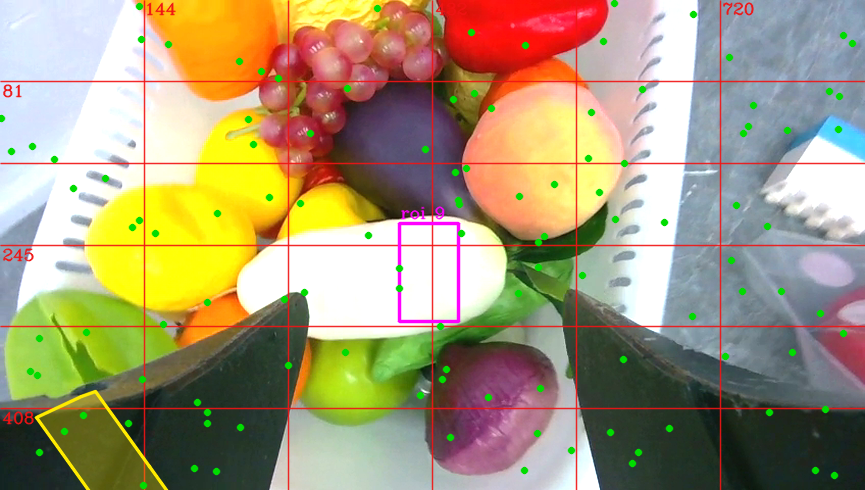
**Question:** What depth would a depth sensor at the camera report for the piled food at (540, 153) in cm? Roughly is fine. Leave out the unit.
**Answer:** 19

